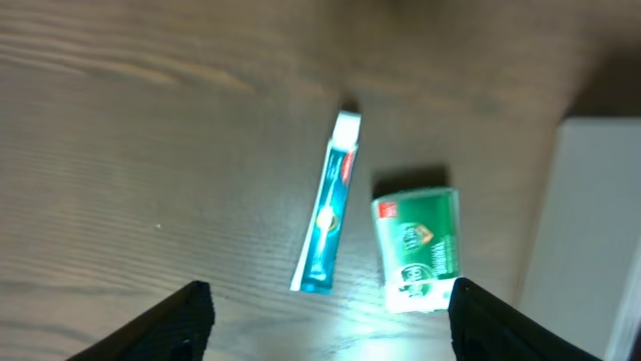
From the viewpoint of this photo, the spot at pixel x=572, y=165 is eight inches away.
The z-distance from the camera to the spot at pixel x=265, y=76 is nine inches.
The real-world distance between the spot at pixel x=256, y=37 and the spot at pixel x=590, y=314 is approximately eleven inches.
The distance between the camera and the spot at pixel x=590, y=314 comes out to seven inches.
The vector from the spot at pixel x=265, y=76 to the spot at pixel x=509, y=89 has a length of seven inches.
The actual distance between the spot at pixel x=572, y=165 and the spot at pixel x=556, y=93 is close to two inches.
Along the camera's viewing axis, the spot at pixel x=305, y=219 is ten inches out.
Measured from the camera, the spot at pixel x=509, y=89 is nine inches away.
